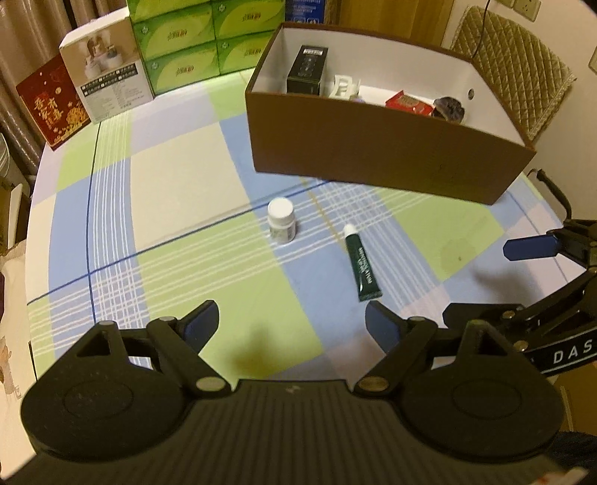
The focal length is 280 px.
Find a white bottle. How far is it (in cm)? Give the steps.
Position in the image: (280, 209)
Edges: (268, 222), (295, 218)
Size in the image = √((295 − 268)² + (222 − 218)²) = 27 px
True size ≈ 2.6 cm
Depth = focal length × true size / size in the image = 280 × 2.6 / 27 = 27.0 cm
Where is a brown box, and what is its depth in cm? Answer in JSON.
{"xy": [372, 143], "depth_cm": 27.0}
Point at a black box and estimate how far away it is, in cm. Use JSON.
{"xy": [305, 76], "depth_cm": 31.6}
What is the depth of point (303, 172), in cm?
32.9
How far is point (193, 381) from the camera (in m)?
0.060
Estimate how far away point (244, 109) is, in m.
0.403
